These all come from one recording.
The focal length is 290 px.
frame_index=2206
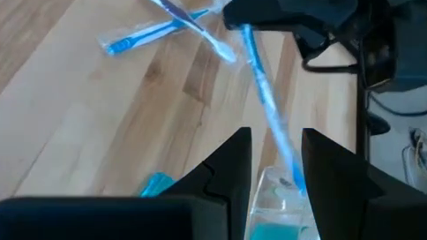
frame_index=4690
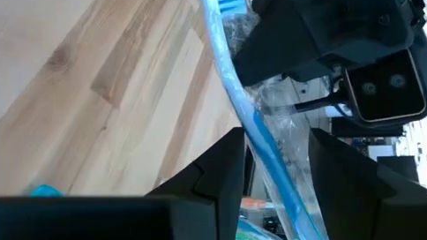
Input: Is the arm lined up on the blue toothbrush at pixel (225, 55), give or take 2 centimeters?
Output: no
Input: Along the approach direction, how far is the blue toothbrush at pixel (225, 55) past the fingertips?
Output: Around 0.7 centimeters to go.
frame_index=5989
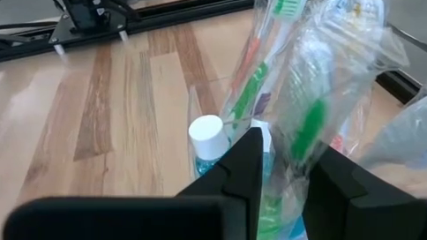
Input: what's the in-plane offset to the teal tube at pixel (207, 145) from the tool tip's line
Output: Move 3.7 centimeters left and 3.9 centimeters down.
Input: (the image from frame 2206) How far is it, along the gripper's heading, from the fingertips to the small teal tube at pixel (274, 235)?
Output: 13.2 centimeters forward.
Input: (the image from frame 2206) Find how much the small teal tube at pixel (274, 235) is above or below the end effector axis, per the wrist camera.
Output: Should be 19.3 centimeters down.
